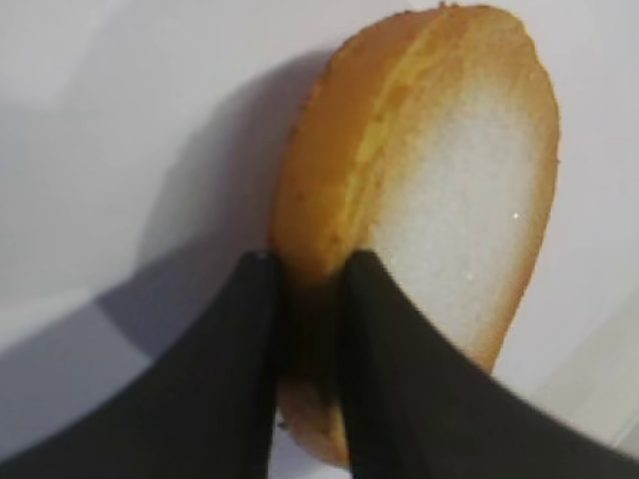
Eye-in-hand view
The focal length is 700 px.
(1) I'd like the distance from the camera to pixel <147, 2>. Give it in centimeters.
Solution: around 12 centimeters
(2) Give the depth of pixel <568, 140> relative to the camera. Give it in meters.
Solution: around 0.19 meters
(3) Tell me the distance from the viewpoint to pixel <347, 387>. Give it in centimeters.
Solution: around 11 centimeters
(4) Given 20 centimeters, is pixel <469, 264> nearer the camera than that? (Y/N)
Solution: Y
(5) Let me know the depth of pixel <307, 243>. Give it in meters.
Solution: around 0.12 meters
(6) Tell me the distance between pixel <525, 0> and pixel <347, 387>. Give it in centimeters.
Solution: around 11 centimeters
